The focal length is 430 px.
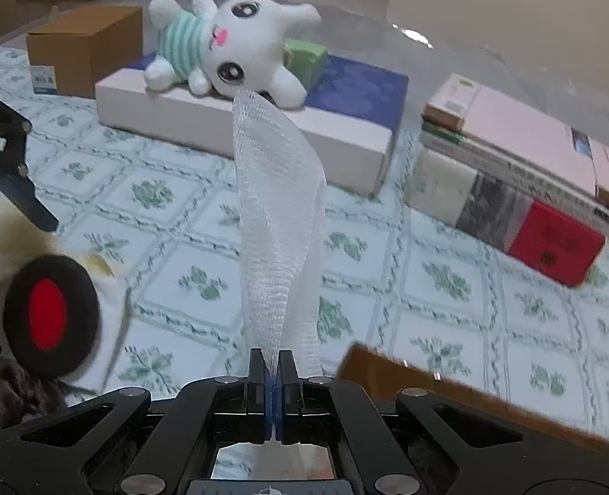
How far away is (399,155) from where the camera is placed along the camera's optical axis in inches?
20.11

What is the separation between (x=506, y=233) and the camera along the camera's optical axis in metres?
0.411

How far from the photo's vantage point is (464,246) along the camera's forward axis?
1.363 ft

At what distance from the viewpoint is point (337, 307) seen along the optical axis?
334 mm

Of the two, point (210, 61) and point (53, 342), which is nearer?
point (53, 342)

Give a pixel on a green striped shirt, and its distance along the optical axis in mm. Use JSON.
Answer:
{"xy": [180, 44], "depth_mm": 420}

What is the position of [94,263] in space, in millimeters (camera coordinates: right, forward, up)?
(-157, 300, -12)

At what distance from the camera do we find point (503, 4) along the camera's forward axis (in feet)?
3.155

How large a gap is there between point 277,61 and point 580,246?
36.2cm

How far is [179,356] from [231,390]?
8.12 inches

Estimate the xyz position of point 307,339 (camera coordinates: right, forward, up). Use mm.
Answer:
(1, 131, -28)

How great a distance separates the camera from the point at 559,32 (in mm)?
949

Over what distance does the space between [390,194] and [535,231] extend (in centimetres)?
15.8

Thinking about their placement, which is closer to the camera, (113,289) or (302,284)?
(302,284)

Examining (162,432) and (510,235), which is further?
(510,235)

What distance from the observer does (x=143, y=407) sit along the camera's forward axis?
8.0cm

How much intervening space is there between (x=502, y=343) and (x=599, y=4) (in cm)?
112.6

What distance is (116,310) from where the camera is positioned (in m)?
0.287
